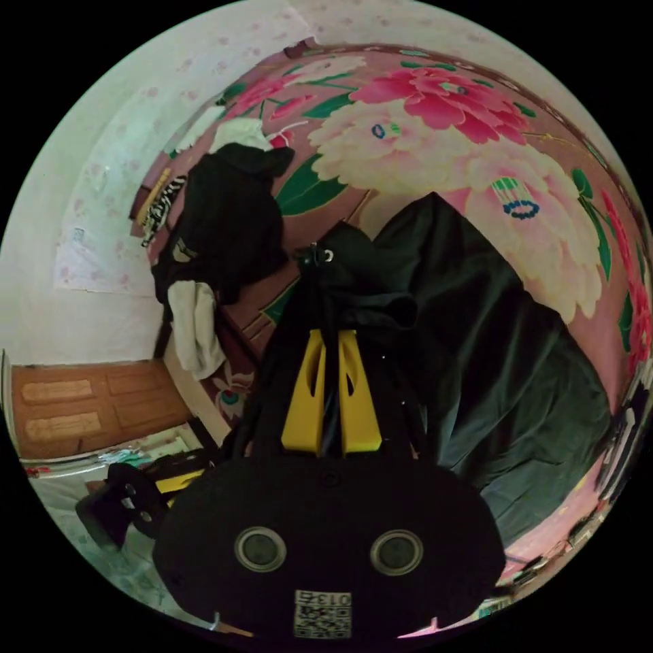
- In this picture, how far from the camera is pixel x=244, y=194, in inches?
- About 11.7 inches
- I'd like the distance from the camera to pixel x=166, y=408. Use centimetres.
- About 117.0 centimetres
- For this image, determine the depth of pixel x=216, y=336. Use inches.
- About 12.6 inches
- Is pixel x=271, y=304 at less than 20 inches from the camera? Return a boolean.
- True
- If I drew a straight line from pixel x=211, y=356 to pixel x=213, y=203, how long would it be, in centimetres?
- About 31.2 centimetres
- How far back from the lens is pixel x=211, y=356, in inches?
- About 12.5 inches
